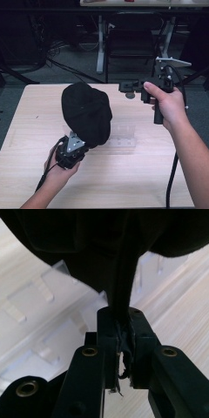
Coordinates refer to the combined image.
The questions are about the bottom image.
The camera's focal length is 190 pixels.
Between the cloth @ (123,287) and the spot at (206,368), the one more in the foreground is the cloth @ (123,287).
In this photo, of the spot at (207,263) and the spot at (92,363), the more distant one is the spot at (207,263).
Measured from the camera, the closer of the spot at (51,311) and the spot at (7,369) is the spot at (7,369).
